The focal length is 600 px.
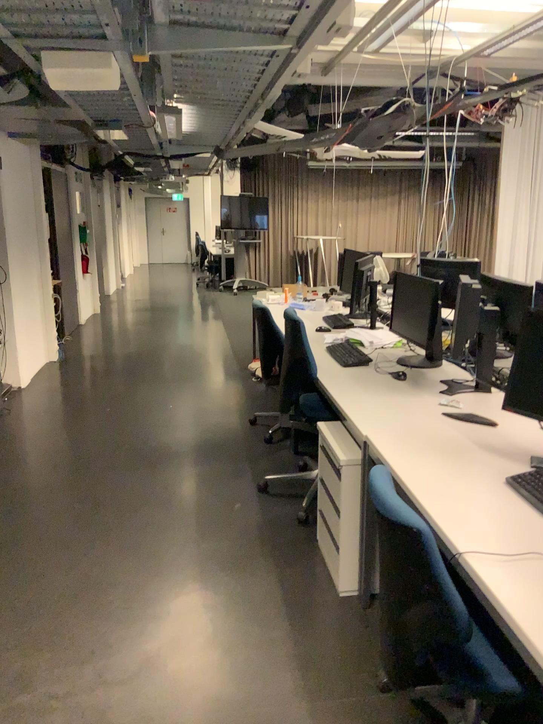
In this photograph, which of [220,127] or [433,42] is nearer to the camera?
[433,42]

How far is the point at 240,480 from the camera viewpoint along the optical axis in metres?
3.54

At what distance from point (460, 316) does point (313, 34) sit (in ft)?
4.86

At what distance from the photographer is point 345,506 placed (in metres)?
2.43

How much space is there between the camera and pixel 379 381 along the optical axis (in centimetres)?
294

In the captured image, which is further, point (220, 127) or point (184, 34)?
point (220, 127)

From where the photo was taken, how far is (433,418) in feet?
7.95

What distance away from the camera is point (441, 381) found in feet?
9.61

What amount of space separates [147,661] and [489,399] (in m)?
1.74

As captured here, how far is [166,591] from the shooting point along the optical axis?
2.50 meters

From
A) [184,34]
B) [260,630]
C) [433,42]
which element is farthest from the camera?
[433,42]

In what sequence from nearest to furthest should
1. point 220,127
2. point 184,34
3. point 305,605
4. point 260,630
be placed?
point 184,34
point 260,630
point 305,605
point 220,127

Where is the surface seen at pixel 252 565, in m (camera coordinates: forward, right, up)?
(2.69, -0.08, -0.95)

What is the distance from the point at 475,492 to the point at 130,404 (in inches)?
142

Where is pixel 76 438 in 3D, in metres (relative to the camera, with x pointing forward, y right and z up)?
(4.19, -1.35, -0.59)

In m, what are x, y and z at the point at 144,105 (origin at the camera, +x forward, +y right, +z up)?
(3.46, -0.73, 1.44)

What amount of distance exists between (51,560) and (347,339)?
85.7 inches

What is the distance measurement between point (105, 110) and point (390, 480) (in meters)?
2.69

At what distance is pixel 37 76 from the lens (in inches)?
87.8

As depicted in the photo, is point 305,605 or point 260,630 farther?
point 305,605

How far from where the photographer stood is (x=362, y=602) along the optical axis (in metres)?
2.45

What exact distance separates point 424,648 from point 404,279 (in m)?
2.11

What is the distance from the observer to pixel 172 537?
2910 mm
